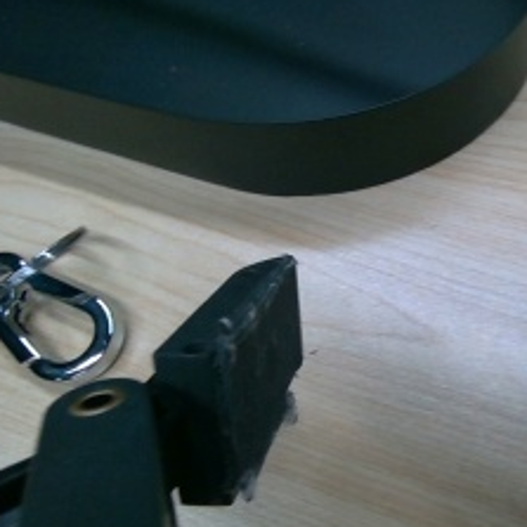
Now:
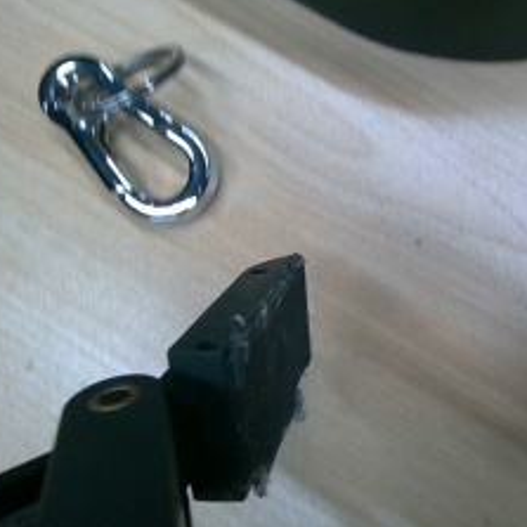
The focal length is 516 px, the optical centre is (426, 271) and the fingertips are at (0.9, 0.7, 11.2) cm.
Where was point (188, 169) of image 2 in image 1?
[94, 328]
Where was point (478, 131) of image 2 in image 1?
[357, 245]
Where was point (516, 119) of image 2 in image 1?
[389, 228]
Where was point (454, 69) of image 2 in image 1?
[330, 201]
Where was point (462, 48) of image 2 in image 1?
[336, 183]
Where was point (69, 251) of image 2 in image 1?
out of view
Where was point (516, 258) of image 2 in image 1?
[406, 347]
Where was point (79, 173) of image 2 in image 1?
out of view
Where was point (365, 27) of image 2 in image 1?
[251, 182]
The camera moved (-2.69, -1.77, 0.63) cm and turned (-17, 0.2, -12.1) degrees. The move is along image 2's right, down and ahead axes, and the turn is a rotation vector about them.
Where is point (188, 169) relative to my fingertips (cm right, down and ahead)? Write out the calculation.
Match in image 1: (94, 328)
Lens distortion: small
Without the rotation = (94, 328) rotated by (17, -0.2, 12.1) degrees = (93, 100)
Parallax in x = 93 - 188 = -95 px
Pixels from centre = 93 - 426 = -333 px
Depth = (focal length * move right - pixels from centre * move ahead) / parallax = (516 * (-2.69) - (-333) * 0.63) / (-95) = (-1388.04 - (-209.79)) / (-95) = -1178.25 / (-95) = 12.4 cm
Right of the camera = (x - centre x) * depth / focal length = (188 - 426) * 12.4 / 516 = -5.7 cm
Down from the camera = (y - centre y) * depth / focal length = (169 - 271) * 12.4 / 516 = -2.5 cm
Offset = (right, down, depth) - fingertips = (-5.7, -2.5, 12.4) - (0.9, 0.7, 11.2) = (-6.6, -3.2, 1.2) cm
Would closing now pinch that exact spot? no
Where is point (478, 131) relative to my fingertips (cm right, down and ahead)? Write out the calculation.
Match in image 1: (357, 245)
Lens distortion: small
Without the rotation = (357, 245) rotated by (17, -0.2, 12.1) degrees = (375, 70)
Parallax in x = 375 - 478 = -103 px
Pixels from centre = 375 - 426 = -51 px
Depth = (focal length * move right - pixels from centre * move ahead) / parallax = (516 * (-2.69) - (-51) * 0.63) / (-103) = (-1388.04 - (-32.13)) / (-103) = -1355.91 / (-103) = 13.2 cm
Right of the camera = (x - centre x) * depth / focal length = (478 - 426) * 13.2 / 516 = 1.3 cm
Down from the camera = (y - centre y) * depth / focal length = (131 - 271) * 13.2 / 516 = -3.6 cm
Offset = (right, down, depth) - fingertips = (1.3, -3.6, 13.2) - (0.9, 0.7, 11.2) = (0.4, -4.3, 2.0) cm
Would closing now pinch that exact spot? no
